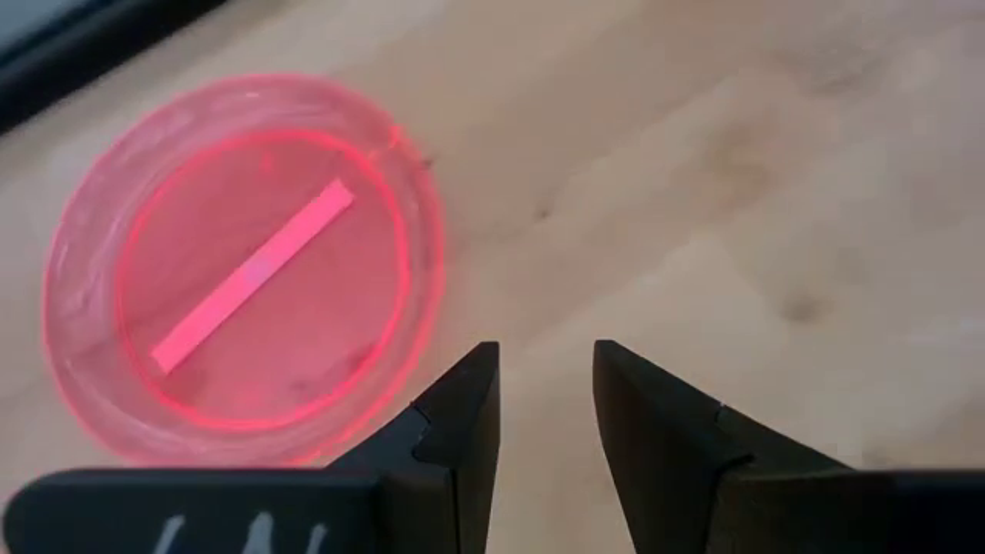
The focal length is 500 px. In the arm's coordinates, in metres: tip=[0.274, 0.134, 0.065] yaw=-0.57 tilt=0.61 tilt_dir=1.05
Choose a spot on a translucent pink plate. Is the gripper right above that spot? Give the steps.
Translucent pink plate: pixel (243, 283)
Where the gripper would land: (534, 386)
Gap right in the picture ≈ -0.109 m
Gap up in the picture ≈ 0.038 m
Picture right, in the arm's axes = (cos(yaw), sin(yaw)) = (cos(-0.57), sin(-0.57)) = (0.842, -0.540)
Picture up, in the arm's axes = (-sin(yaw), cos(yaw)) = (0.540, 0.842)
Move = gap right * picture right + gap up * picture up = -0.109 * (0.842, -0.540) + 0.038 * (0.540, 0.842) = (-0.071, 0.091) m
Goal = tip + move = (0.274, 0.134) + (-0.071, 0.091) = (0.203, 0.225) m
Length of the move = sqrt((-0.071)^2 + 0.091^2) = 0.115 m
Lined up (within 0.02 m)? 0.115 >= 0.02, so no
